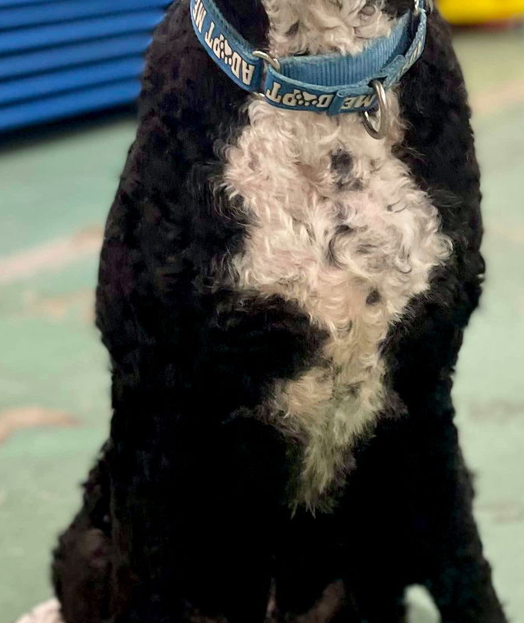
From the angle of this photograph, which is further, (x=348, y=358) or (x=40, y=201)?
(x=40, y=201)

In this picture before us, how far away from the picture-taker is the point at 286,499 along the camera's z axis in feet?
3.44

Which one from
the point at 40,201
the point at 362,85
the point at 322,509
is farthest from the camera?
the point at 40,201

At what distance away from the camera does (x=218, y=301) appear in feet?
3.03

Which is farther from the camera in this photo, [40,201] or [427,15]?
[40,201]

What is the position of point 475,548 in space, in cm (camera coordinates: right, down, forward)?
(20, 22, 112)

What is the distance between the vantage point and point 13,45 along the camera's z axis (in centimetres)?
363

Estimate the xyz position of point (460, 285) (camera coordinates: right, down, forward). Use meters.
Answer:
(0.16, -0.02, 0.98)

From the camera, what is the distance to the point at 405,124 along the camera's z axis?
3.06 feet

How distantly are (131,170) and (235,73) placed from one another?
13cm

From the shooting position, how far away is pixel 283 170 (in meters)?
0.91

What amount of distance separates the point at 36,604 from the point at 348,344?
2.14ft

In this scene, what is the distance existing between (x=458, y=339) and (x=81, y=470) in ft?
2.77

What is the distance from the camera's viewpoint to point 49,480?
1683mm

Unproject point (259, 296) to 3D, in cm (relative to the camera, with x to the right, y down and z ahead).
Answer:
(0, -1, 92)

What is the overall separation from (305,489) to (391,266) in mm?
232

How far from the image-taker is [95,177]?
336cm

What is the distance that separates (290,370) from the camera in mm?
953

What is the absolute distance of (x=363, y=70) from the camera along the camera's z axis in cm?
90

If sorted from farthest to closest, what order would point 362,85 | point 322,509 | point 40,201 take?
point 40,201 → point 322,509 → point 362,85

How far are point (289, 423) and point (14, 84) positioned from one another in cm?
293

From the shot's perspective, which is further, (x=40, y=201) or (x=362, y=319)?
(x=40, y=201)

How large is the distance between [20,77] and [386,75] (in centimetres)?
302
